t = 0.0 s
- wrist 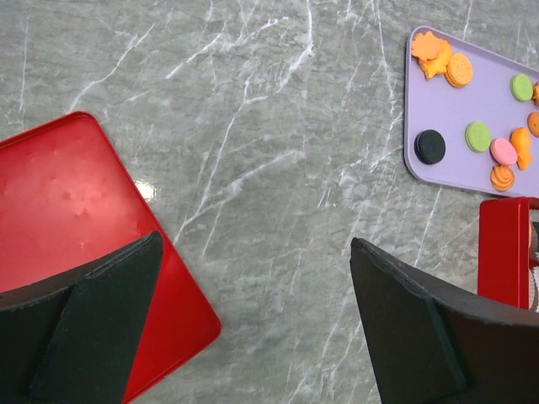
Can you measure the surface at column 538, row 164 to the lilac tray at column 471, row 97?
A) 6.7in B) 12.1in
A) 6.7in
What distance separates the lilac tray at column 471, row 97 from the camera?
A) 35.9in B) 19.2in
B) 19.2in
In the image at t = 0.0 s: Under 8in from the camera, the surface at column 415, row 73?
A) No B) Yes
A) No
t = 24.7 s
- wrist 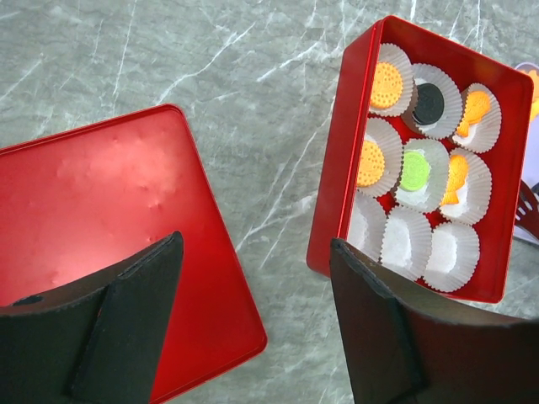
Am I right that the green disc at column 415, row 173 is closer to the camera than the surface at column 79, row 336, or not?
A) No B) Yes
A) No
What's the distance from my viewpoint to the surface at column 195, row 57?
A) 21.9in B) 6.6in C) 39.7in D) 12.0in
D) 12.0in
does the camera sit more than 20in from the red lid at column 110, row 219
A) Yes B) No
B) No
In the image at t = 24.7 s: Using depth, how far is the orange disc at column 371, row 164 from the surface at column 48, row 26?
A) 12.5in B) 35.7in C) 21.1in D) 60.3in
A) 12.5in
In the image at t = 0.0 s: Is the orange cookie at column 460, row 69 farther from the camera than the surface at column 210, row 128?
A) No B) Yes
B) Yes
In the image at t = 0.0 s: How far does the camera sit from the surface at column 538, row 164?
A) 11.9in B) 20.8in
B) 20.8in
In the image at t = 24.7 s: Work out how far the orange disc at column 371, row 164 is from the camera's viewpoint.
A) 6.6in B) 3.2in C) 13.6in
C) 13.6in
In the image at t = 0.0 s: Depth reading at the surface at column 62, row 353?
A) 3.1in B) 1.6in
A) 3.1in
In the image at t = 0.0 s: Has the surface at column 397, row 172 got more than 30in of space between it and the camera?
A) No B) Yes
A) No
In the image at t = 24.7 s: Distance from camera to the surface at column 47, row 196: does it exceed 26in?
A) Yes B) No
B) No
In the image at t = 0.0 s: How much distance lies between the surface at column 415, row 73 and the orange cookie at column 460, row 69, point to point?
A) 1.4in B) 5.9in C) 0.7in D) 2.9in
D) 2.9in
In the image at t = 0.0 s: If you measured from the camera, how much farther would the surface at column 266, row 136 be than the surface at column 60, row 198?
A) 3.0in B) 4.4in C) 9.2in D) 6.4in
A) 3.0in
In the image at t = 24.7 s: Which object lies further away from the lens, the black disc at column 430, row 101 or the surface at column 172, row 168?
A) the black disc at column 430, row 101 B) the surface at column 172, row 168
A) the black disc at column 430, row 101
